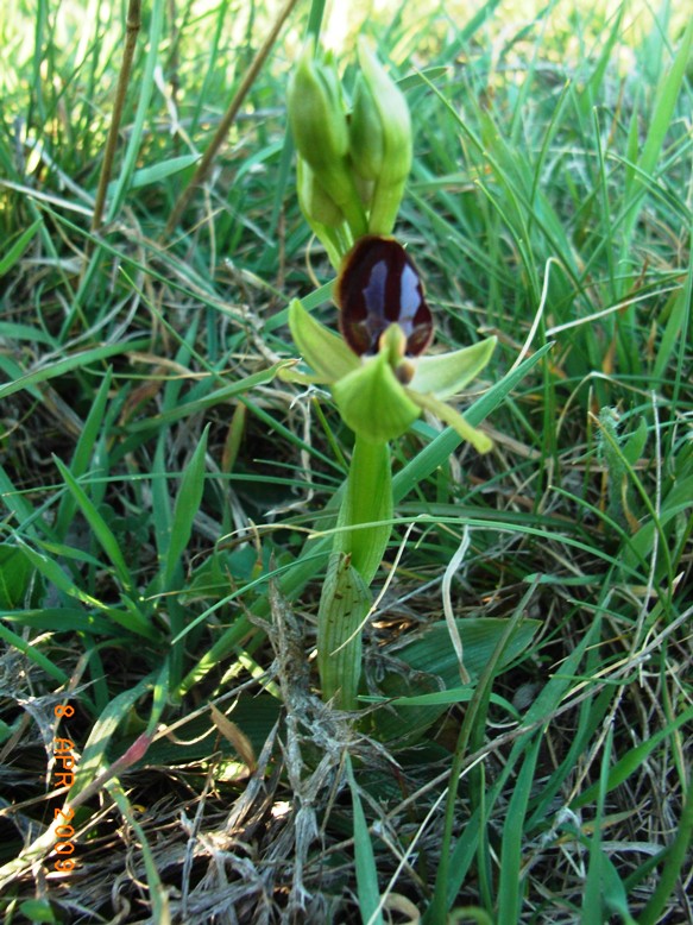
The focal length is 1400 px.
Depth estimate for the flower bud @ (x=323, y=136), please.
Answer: 145 millimeters.
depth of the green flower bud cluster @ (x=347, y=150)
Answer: 148 millimeters.
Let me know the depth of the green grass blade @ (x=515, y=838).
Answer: 155 millimeters.
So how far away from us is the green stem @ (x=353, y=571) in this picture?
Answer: 162 millimeters.
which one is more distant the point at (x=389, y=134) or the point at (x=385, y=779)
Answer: The point at (x=385, y=779).
